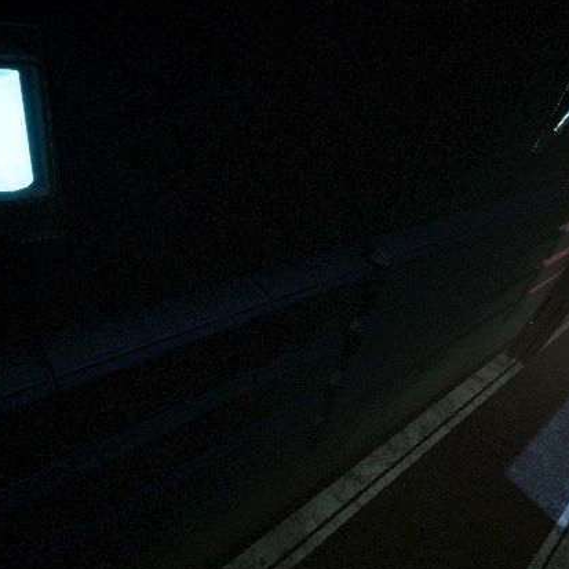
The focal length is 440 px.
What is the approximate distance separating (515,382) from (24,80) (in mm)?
12892

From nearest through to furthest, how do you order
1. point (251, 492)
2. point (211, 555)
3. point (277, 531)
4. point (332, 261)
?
point (332, 261) < point (251, 492) < point (211, 555) < point (277, 531)

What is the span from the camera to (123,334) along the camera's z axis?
115 inches

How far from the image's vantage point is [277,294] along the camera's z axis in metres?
3.52

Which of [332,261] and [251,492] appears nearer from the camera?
[332,261]

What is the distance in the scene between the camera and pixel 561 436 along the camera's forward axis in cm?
1040

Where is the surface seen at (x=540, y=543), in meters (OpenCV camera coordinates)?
(5.19, 5.25, 8.16)

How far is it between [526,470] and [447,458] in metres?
2.00

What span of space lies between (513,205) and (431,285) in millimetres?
1889

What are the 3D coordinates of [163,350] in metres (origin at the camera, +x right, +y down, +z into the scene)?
(-0.77, 0.44, 2.98)

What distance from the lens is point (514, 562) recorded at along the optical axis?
780cm

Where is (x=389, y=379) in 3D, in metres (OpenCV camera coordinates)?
(1.68, 1.52, 6.81)

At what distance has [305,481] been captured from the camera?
7827mm

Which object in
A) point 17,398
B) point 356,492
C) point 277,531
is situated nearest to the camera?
point 17,398

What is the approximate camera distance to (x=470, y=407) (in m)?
10.7

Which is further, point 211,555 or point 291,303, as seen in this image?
point 211,555

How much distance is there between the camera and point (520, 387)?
1152 cm

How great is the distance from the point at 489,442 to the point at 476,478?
1173 mm

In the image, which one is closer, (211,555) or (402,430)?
(211,555)

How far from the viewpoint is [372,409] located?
701 cm

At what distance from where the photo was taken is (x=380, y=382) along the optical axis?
21.0 feet

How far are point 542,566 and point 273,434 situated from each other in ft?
22.8

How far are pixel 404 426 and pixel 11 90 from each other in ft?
32.3
